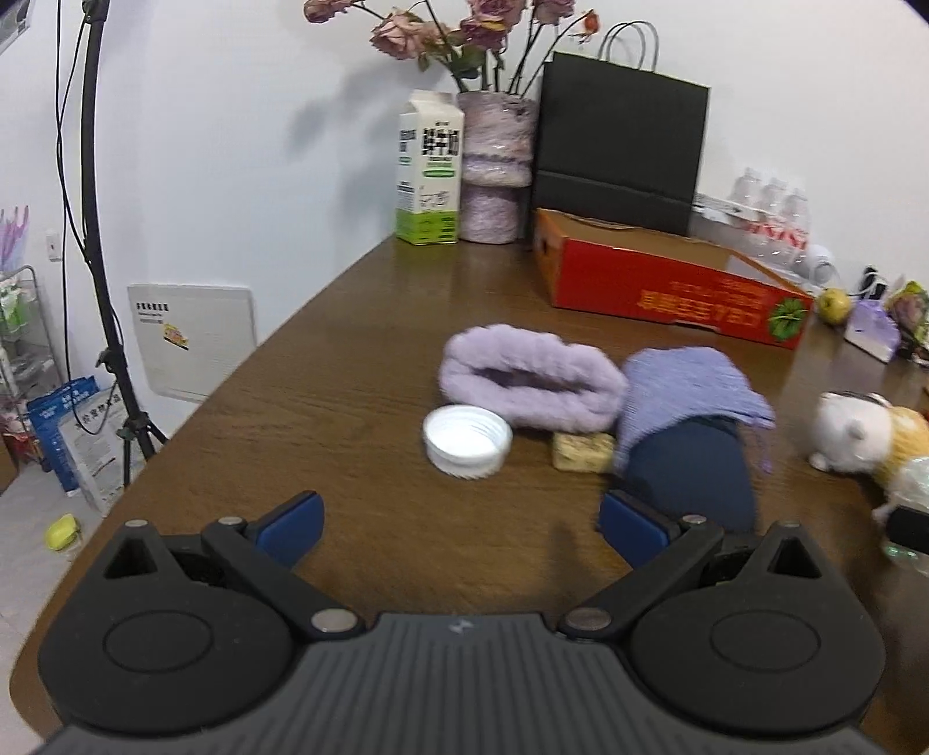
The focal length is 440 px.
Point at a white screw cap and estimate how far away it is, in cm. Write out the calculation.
Pixel: (468, 438)
Endpoints: (422, 432), (509, 451)
Apparent span = sqrt((509 - 422)**2 + (451 - 432)**2) = 89 px
Actual span ~ 4.3 cm
Depth = focal length * actual span / apparent span = 440 * 4.3 / 89 = 21.3 cm
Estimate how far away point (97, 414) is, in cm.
89.5
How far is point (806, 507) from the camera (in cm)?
19.2
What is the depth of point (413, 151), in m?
0.54
